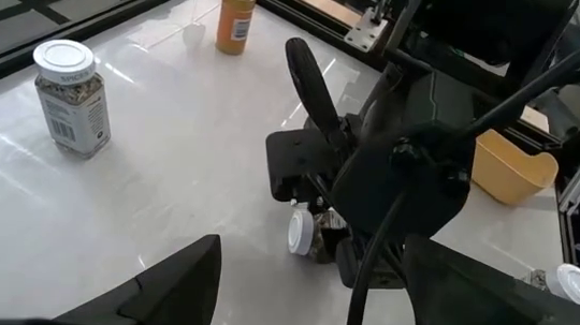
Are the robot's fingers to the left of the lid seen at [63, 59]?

Nope

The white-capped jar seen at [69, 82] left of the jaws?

Yep

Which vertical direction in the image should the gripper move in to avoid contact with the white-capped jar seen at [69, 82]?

Down

